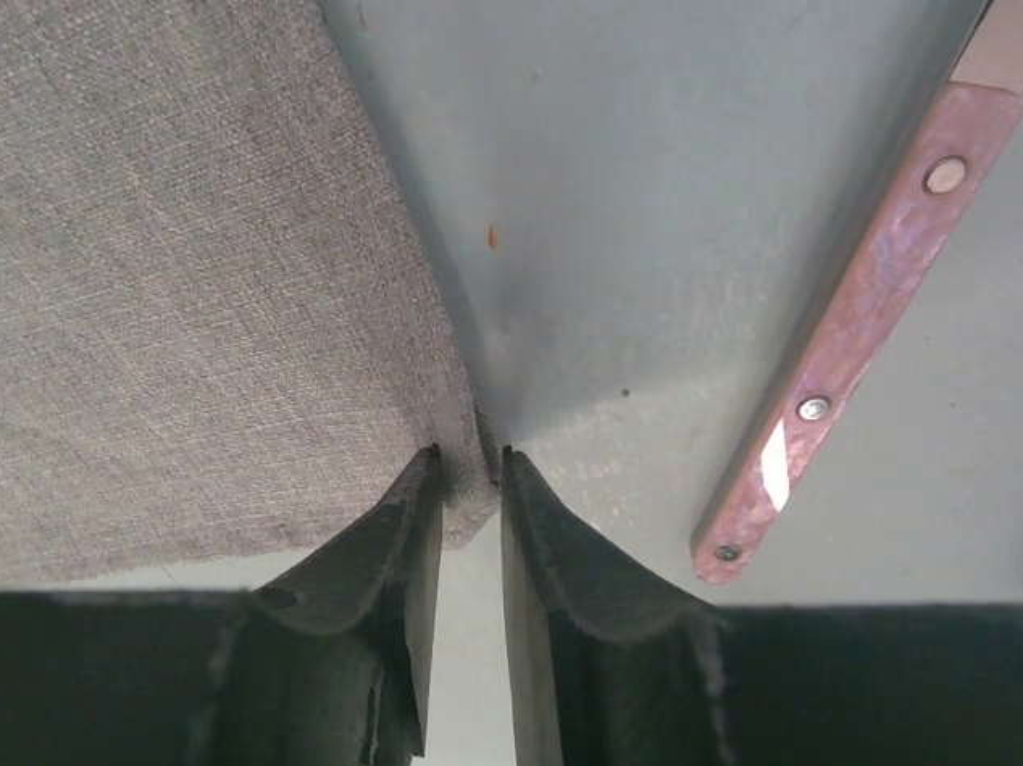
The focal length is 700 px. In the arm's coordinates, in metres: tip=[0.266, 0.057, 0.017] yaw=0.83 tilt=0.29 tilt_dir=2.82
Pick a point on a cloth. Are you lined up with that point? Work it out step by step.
Cloth: at (126, 374)
Where the gripper would land: (475, 431)
Offset right in the picture ≈ -0.079 m
Offset up in the picture ≈ 0.012 m
Picture right, in the arm's axes = (cos(yaw), sin(yaw)) = (cos(0.83), sin(0.83)) = (0.675, 0.738)
Picture up, in the arm's axes = (-sin(yaw), cos(yaw)) = (-0.738, 0.675)
Move = offset right · picture right + offset up · picture up = -0.079 · (0.675, 0.738) + 0.012 · (-0.738, 0.675) = (-0.062, -0.050) m
New position = tip + move = (0.266, 0.057) + (-0.062, -0.050) = (0.204, 0.007) m
Distance to move = √((-0.062)² + (-0.050)²) = 0.080 m
Lined up (within 0.02 m)? 0.080 ≥ 0.02, so no
